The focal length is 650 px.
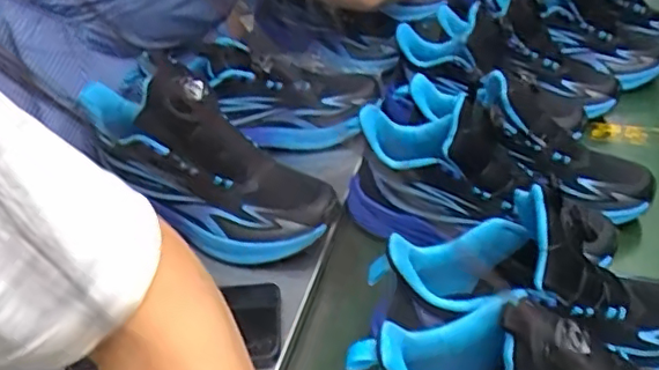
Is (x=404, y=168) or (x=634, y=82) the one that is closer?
(x=404, y=168)

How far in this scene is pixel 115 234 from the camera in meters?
0.283

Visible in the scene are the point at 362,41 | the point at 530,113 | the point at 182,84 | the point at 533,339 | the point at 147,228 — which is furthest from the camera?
the point at 362,41

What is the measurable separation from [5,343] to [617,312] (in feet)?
1.292

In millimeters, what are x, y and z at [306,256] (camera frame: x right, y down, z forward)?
(-20, 64, 585)

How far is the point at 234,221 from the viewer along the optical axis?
1.901 ft

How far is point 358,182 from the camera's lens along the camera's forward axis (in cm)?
62.9

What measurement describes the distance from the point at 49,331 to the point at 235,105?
444mm

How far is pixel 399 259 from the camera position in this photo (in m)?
0.463

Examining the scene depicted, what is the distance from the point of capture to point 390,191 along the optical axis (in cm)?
60.3

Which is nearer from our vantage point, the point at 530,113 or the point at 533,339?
the point at 533,339

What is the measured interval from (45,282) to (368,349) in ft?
0.696

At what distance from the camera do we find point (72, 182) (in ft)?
0.918

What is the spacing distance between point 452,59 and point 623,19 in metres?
0.294

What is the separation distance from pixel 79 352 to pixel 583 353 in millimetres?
273

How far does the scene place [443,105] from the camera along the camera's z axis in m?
0.645

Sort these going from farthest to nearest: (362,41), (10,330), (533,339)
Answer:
(362,41), (533,339), (10,330)

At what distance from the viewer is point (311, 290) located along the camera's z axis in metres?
0.575

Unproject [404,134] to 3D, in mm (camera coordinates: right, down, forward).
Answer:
(71, -48, 622)

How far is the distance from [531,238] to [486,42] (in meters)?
0.317

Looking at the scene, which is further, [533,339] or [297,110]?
[297,110]

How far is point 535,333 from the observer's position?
1.208 ft

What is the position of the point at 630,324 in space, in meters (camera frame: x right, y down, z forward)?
(0.218, 0.101, 0.473)
